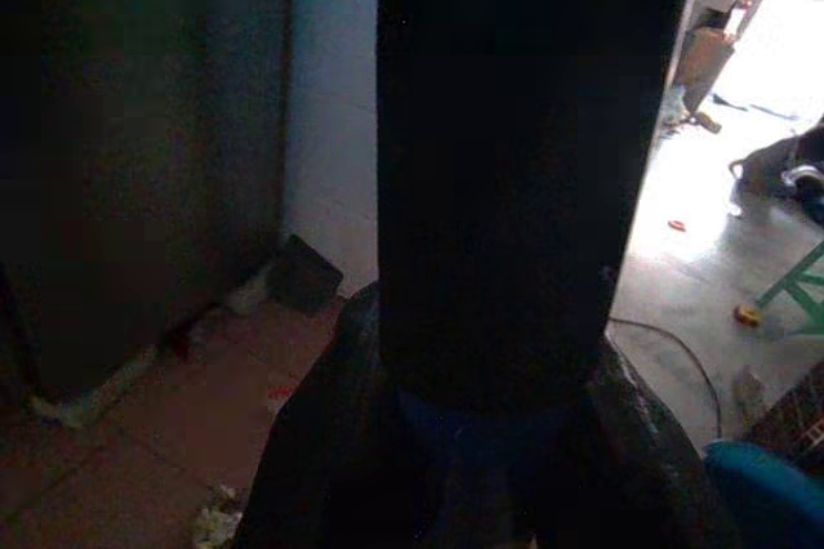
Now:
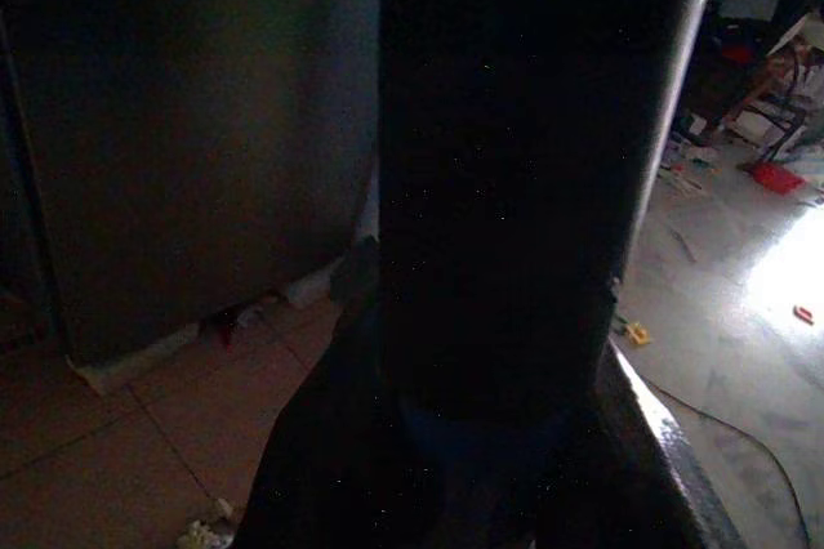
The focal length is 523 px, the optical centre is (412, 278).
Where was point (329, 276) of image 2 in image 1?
[264, 281]
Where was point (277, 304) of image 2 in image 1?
[223, 315]
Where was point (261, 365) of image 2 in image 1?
[223, 370]
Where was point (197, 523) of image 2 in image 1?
[206, 509]
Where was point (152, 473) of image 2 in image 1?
[149, 483]
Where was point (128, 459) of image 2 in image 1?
[122, 478]
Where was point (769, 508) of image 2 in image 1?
[682, 378]
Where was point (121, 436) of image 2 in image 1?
[110, 460]
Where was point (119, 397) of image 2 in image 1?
[97, 429]
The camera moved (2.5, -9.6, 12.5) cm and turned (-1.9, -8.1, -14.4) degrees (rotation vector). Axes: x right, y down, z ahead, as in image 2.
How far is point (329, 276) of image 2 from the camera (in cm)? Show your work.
Same point in image 1: (264, 281)
Lens distortion: small
Corrected for the turn = (264, 281) rotated by (1.9, 8.1, 14.4) degrees = (346, 237)
Shift in y = 237 − 276 = -39 px
Pixels from centre = 237 − 278 = -41 px
Depth = (focal length × move down − pixels from centre × move ahead) ÷ shift = (523 × (-9.6) − (-41) × 12.5) ÷ (-39) = (-5020.8 − (-512.5)) ÷ (-39) = -4508.3 ÷ (-39) = 115.6 cm
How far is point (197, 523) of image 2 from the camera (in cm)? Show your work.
Same point in image 1: (206, 509)
Lens distortion: small
Corrected for the turn = (206, 509) rotated by (1.9, 8.1, 14.4) degrees = (244, 432)
Shift in y = 432 − 523 = -91 px
Pixels from centre = 432 − 278 = 154 px
Depth = (focal length × move down − pixels from centre × move ahead) ÷ shift = (523 × (-9.6) − 154 × 12.5) ÷ (-91) = (-5020.8 − 1925) ÷ (-91) = -6945.8 ÷ (-91) = 76.3 cm
